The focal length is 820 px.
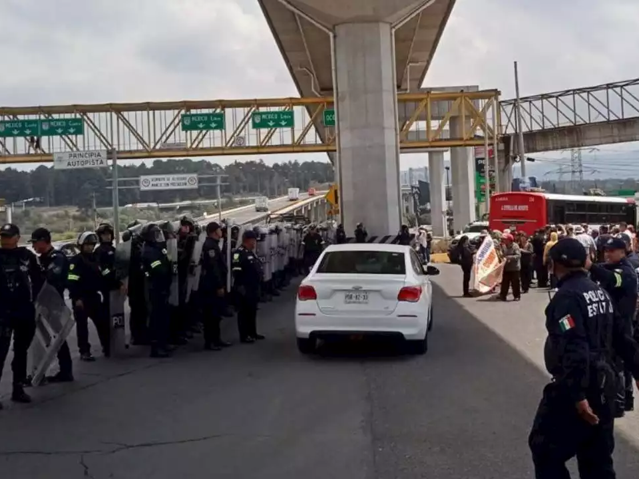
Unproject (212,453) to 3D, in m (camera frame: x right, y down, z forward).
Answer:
(-0.83, 1.67, 6.36)

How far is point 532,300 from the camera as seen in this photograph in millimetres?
19103

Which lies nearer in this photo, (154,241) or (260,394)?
(260,394)

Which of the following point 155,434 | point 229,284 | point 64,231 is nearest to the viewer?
point 155,434

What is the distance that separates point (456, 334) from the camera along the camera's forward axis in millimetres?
13357

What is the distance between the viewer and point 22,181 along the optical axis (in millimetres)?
29469

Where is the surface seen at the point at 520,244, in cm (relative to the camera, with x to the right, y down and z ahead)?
(537, 13, 2224)

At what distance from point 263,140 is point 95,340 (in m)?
25.0

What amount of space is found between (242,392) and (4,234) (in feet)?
9.70

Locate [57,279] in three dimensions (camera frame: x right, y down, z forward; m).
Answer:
(-2.82, 0.43, 8.75)

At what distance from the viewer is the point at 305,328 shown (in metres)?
10.8

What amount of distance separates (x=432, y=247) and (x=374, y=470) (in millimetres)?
38868

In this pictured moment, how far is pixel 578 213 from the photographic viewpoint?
39.2 metres

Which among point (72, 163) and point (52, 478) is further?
point (72, 163)

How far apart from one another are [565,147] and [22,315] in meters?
48.2

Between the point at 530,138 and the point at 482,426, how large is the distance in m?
48.3

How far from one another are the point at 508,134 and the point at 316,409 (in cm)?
4709

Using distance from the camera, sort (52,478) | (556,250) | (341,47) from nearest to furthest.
(556,250) → (52,478) → (341,47)

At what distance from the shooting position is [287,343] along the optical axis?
41.0 feet

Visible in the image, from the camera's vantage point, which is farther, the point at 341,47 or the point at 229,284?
the point at 341,47

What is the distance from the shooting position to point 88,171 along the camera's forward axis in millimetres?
35164

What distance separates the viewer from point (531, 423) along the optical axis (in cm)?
723

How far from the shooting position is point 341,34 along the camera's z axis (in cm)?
2582
